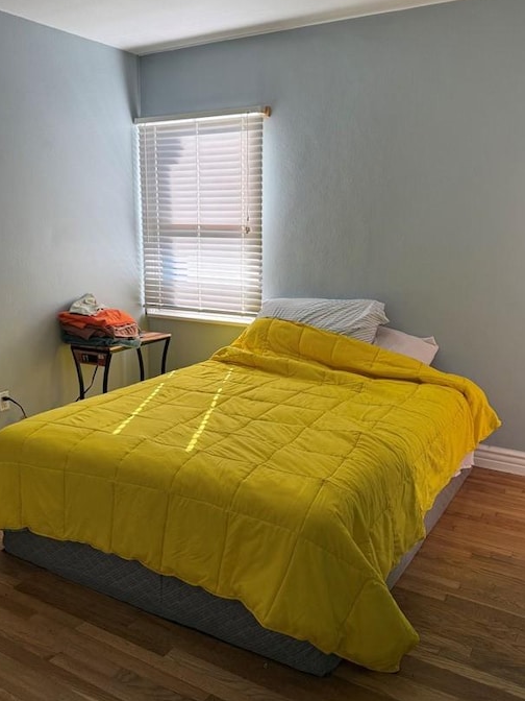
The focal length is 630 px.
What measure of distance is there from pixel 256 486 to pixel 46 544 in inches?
38.3

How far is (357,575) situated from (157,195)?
3351 mm

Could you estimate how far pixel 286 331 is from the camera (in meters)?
3.54

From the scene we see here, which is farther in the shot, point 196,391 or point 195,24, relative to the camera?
point 195,24

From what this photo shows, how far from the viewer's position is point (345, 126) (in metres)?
3.69

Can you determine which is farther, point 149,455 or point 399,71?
point 399,71

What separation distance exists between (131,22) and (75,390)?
7.53 feet

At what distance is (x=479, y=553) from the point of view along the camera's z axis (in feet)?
8.63

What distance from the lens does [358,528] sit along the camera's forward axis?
1.95 metres

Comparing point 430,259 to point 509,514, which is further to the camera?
point 430,259

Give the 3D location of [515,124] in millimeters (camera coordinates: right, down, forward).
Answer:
(1310, -1170, 3221)

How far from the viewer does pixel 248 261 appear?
165 inches

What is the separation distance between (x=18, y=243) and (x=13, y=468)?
5.74ft

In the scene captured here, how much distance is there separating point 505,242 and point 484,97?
2.53 ft

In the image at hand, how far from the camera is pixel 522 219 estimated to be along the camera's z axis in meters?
3.27

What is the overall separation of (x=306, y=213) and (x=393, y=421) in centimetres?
176

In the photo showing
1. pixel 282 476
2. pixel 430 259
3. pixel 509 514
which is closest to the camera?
pixel 282 476

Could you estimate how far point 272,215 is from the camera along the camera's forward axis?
4.03m

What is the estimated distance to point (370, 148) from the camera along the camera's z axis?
3.63 meters

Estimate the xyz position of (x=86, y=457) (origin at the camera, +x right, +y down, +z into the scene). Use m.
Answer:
(-0.63, 0.38, 2.28)

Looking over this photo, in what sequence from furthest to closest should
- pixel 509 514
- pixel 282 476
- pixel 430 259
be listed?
1. pixel 430 259
2. pixel 509 514
3. pixel 282 476

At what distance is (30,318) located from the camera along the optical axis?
12.5 ft

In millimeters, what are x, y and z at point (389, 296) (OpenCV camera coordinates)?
(744, -317, 3687)
